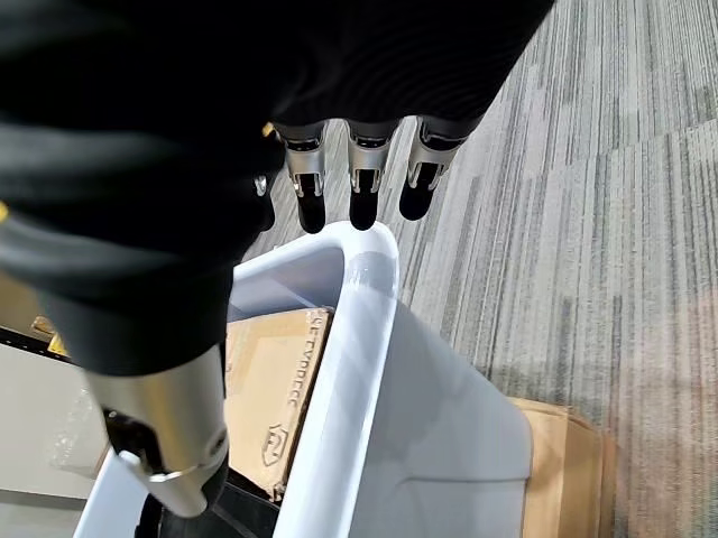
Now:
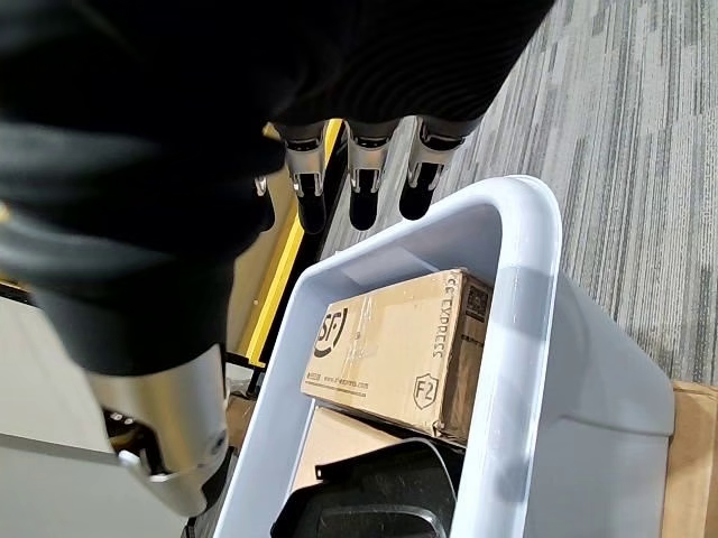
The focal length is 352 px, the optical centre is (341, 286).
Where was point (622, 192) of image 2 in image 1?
[505, 227]
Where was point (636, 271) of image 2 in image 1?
[513, 299]
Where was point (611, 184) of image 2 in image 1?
[497, 219]
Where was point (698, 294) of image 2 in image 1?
[560, 322]
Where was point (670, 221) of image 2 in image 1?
[541, 256]
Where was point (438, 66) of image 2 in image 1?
on the gripper
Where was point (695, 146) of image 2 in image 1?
[564, 192]
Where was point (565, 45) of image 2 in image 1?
hidden
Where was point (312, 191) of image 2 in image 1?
on the gripper
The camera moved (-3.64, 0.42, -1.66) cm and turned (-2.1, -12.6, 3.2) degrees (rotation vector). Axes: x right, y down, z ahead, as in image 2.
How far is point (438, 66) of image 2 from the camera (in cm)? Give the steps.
Match in image 1: it moves with the camera, so can't triangulate
Depth by eye ≈ 7.2 cm
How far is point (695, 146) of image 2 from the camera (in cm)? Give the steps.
Match in image 1: (564, 192)
Lens distortion: small
Without the rotation = (564, 192) rotated by (2.1, 12.6, -3.2) degrees = (689, 141)
Parallax in x = 689 - 695 = -6 px, too small to triangulate
Depth by eye ≈ 58.5 cm
